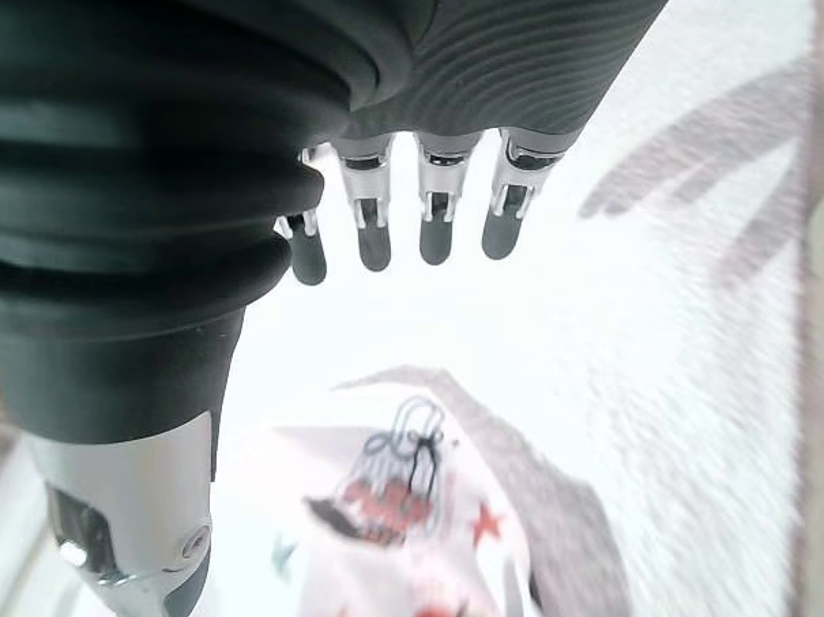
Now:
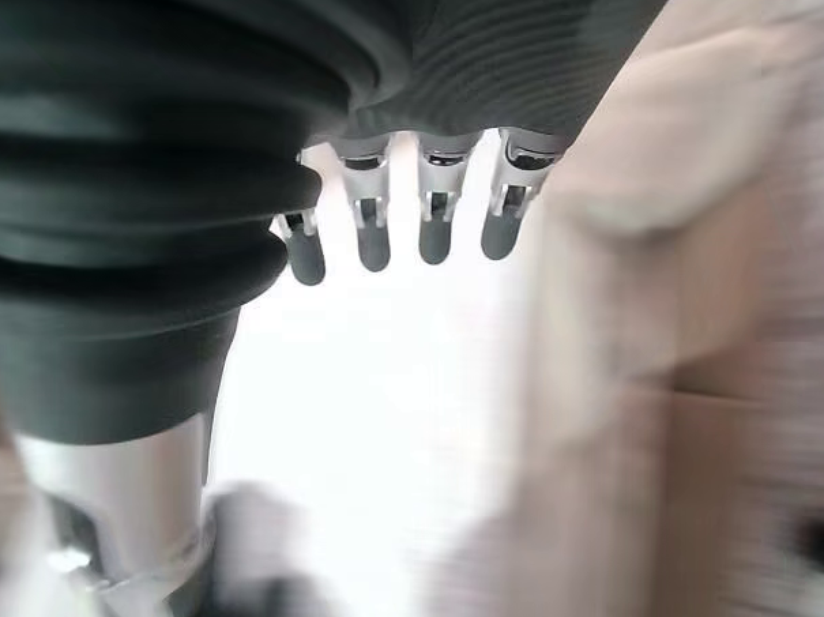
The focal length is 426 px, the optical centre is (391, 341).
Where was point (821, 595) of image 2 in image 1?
out of view
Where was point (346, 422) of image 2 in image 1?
[485, 399]
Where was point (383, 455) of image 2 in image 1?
[558, 462]
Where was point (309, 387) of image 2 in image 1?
[419, 341]
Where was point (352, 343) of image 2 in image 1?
[502, 283]
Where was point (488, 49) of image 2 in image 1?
on the gripper
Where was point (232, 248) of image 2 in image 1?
on the gripper
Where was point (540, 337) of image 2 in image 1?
out of view
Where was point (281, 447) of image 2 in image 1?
[362, 423]
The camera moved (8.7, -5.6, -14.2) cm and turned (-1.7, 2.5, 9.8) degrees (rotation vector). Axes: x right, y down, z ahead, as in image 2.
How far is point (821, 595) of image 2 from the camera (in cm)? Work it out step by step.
Same point in image 1: out of view, so can't triangulate
Estimated depth: about 47.5 cm
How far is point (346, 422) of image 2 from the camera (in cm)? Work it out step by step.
Same point in image 1: (485, 399)
Lens distortion: small
Corrected for the turn = (485, 399) rotated by (1.7, -2.5, -9.8) degrees = (473, 371)
Disparity in x = 473 - 346 = 127 px
Pixels from centre = 473 - 391 = 82 px
Depth = (focal length * move right - pixels from centre * move ahead) / disparity = (426 * 8.7 - 82 * (-14.2)) / 127 = (3706.2 - (-1164.4)) / 127 = 4870.6 / 127 = 38.4 cm
